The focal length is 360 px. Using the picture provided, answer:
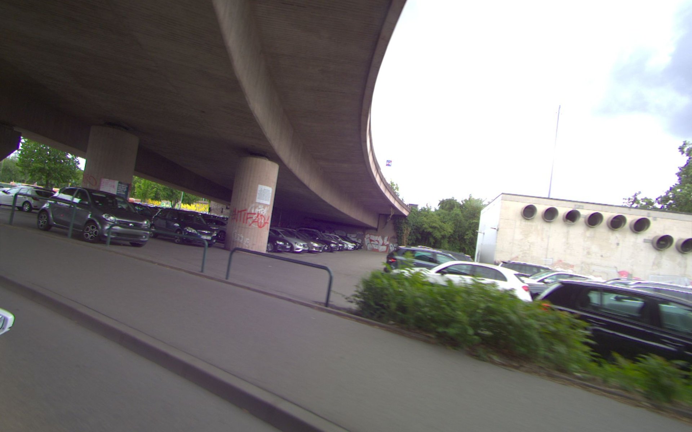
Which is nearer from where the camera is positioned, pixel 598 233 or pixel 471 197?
pixel 598 233

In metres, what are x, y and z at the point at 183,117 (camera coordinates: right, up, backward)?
(-6.54, 4.16, -14.21)

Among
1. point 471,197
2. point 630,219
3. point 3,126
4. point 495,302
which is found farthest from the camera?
point 471,197

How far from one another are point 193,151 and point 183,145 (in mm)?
1068

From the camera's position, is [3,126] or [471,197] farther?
[471,197]

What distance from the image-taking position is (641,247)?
86.1 feet

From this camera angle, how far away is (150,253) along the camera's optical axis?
35.4 ft

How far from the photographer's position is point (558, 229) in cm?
2760

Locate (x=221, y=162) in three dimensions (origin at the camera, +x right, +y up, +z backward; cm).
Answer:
(-780, 375, -2193)

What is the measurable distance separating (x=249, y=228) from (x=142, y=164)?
22228mm

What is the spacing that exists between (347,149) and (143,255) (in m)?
14.2

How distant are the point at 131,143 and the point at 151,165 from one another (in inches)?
729

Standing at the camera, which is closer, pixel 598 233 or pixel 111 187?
pixel 111 187

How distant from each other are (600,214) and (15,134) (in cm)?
3920

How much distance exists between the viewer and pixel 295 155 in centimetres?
2063

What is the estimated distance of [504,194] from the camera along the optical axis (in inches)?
1129

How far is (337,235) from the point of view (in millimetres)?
42610

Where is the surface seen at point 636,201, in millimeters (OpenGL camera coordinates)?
(33944, 2753, -41781)

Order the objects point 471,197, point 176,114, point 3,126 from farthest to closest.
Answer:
point 471,197 > point 3,126 > point 176,114

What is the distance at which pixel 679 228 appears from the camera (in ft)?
84.6

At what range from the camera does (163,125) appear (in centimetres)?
1607

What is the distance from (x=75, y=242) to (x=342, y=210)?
26.8 metres

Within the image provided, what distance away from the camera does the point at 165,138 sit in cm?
1841
